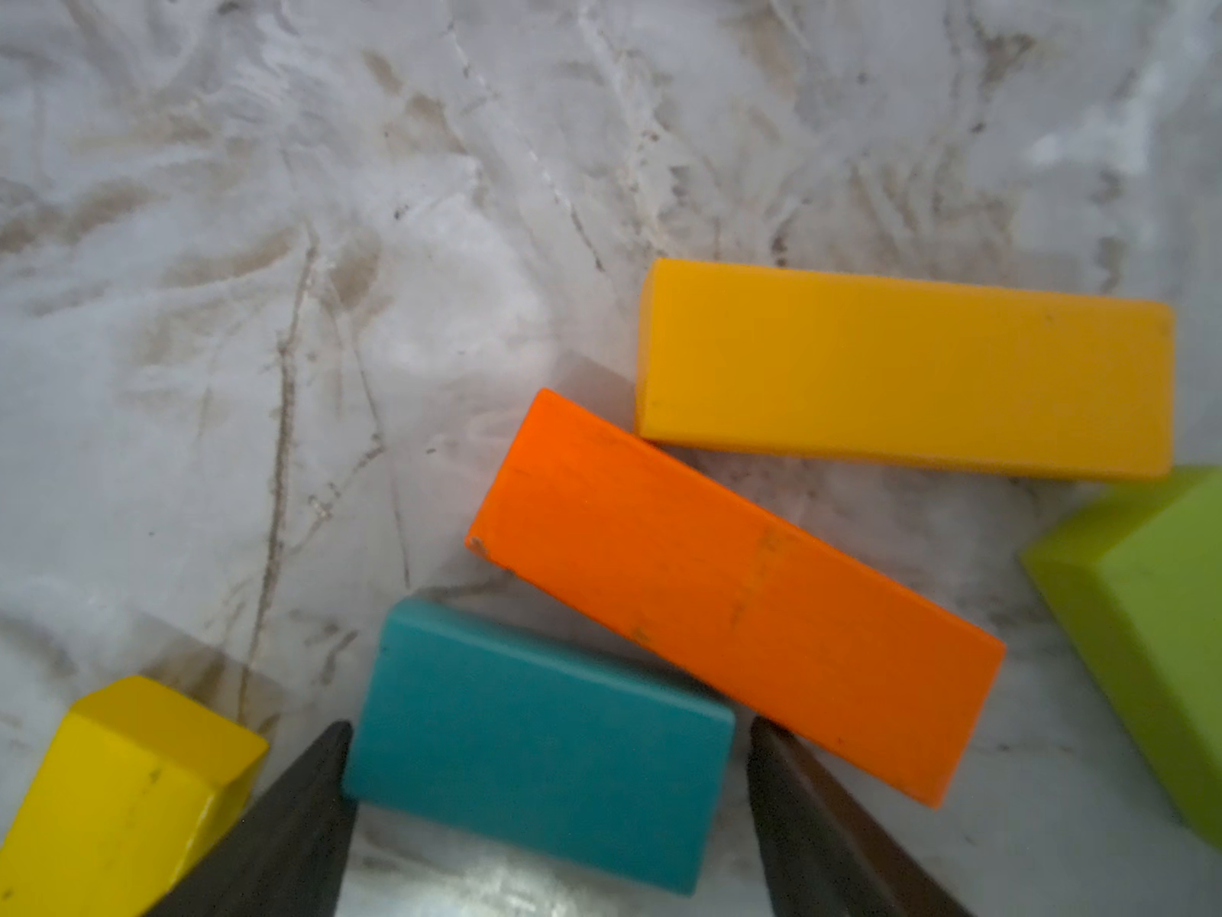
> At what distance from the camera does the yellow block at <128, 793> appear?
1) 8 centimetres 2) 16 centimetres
1) 8 centimetres
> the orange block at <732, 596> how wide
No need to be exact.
3 centimetres
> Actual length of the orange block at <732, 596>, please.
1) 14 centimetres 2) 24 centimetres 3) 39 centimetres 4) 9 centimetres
4) 9 centimetres
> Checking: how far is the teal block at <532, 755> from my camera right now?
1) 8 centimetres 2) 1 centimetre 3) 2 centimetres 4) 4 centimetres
1) 8 centimetres
